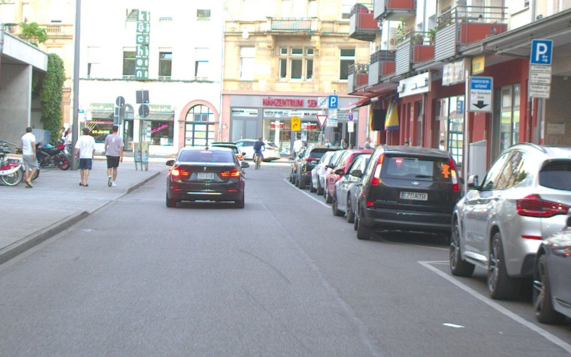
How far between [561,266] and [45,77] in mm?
55178

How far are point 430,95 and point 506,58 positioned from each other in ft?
63.2

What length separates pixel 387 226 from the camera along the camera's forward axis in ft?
82.2

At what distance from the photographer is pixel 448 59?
44.5m

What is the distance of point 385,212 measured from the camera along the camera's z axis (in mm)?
24674

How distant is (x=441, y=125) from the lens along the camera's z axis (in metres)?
56.7

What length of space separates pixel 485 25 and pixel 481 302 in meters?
25.9

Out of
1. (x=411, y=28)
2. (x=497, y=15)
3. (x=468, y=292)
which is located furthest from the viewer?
(x=411, y=28)

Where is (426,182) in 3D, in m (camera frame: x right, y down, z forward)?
(2.28, 0.07, 24.73)

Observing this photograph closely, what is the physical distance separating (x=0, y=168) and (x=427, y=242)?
21.9 m

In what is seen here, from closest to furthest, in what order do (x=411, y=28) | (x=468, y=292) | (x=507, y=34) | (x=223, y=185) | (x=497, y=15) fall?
(x=468, y=292)
(x=223, y=185)
(x=507, y=34)
(x=497, y=15)
(x=411, y=28)

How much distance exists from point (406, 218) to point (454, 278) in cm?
578

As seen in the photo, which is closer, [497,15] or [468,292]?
[468,292]

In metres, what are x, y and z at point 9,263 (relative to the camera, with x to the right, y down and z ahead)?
(-3.34, 1.02, 18.32)

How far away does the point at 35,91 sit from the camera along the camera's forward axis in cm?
6160

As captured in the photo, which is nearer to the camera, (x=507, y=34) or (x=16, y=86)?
(x=507, y=34)

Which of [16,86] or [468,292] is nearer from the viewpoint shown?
[468,292]

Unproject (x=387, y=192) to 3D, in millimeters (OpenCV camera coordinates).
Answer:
(1664, 229, 24872)

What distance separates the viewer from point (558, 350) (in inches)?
482

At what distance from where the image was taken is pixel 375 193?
25463 mm

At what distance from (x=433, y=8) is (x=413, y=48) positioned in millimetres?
1856

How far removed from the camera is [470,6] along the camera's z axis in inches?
1998

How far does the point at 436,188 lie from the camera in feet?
80.8
